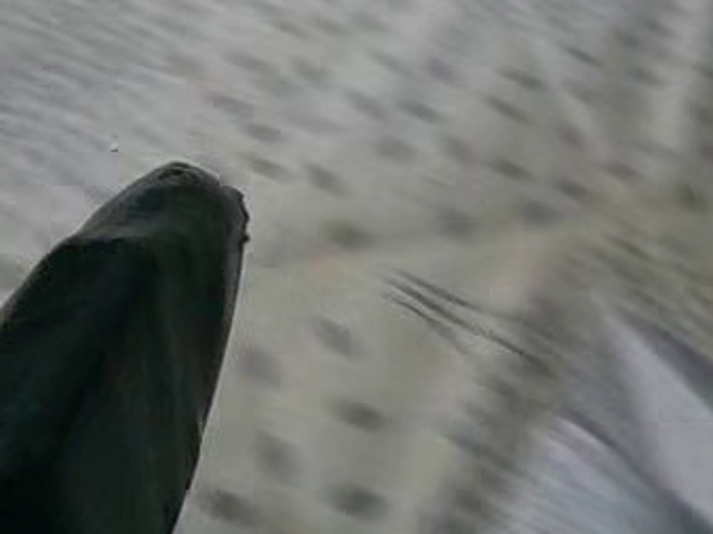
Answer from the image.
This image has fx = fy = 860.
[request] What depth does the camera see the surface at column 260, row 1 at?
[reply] 23 centimeters
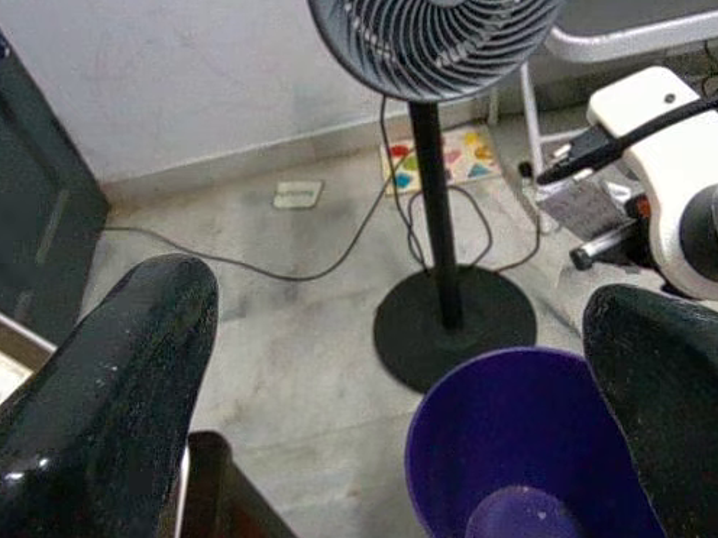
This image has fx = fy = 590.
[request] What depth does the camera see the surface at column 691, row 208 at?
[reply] 26 centimeters
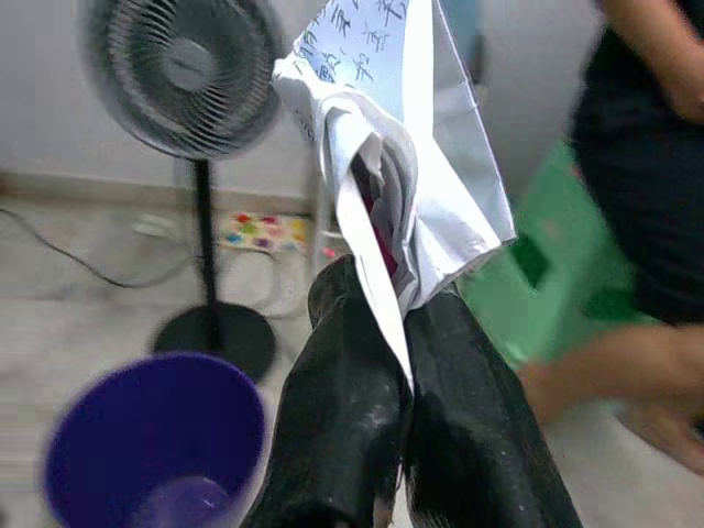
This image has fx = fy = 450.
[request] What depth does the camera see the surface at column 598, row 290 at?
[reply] 85 centimeters
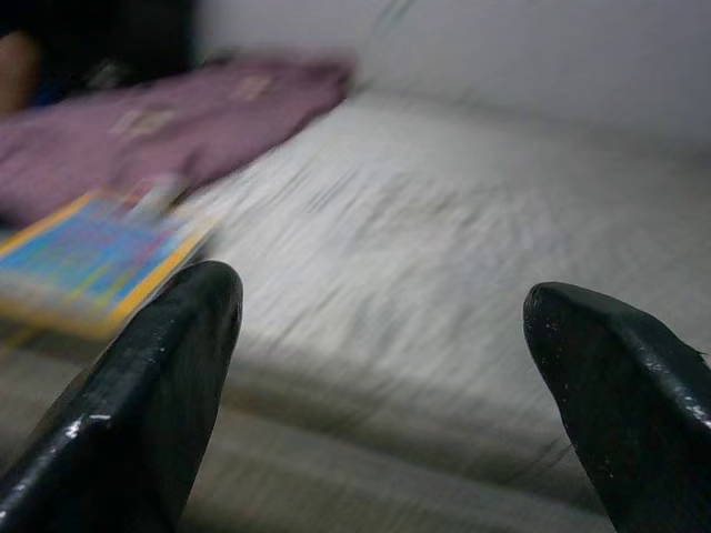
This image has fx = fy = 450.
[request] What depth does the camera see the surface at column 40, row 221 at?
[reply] 47 centimeters
